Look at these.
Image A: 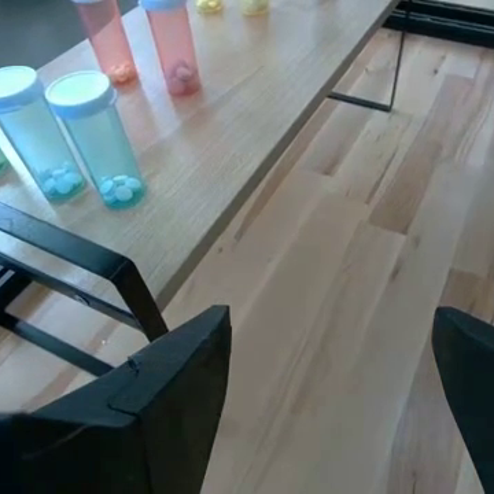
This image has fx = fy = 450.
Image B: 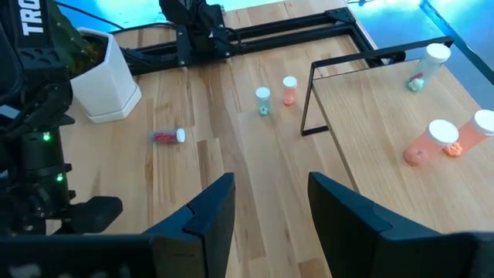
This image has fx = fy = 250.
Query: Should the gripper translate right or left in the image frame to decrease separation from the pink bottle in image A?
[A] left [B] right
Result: A
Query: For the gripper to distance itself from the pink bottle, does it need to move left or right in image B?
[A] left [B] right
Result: A
